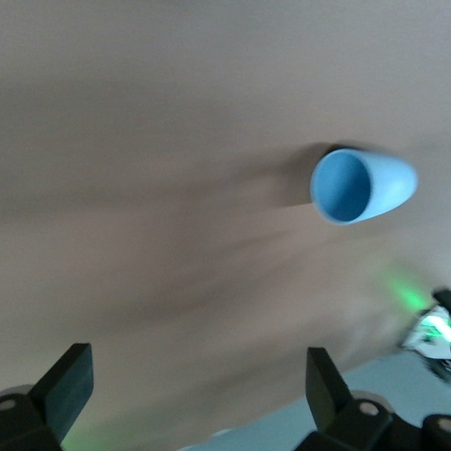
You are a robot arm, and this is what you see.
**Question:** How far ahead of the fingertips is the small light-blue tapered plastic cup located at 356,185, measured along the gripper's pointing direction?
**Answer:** Around 262 millimeters forward.

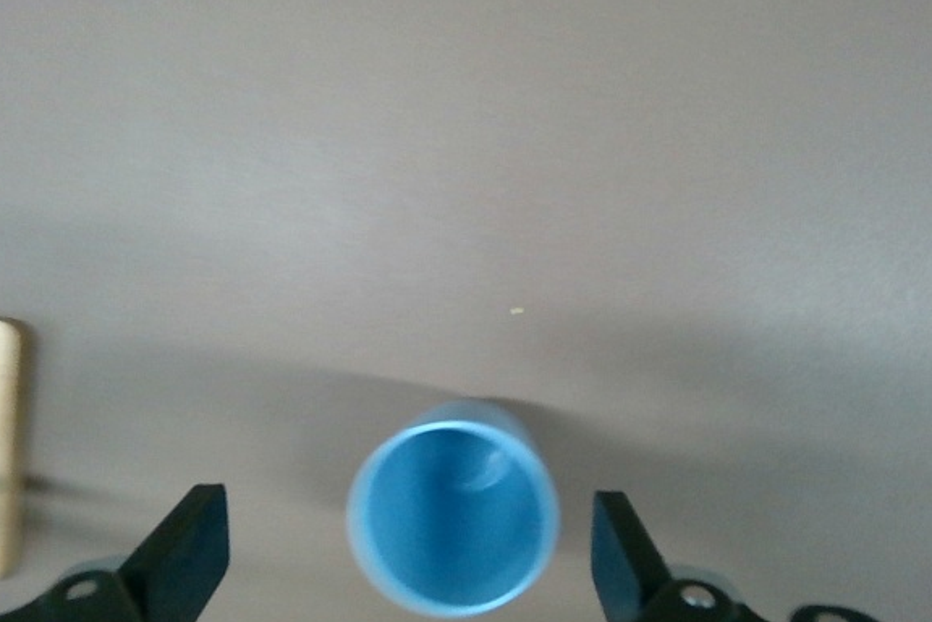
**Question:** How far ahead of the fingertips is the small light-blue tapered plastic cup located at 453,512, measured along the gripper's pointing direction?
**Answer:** Around 161 millimeters forward.

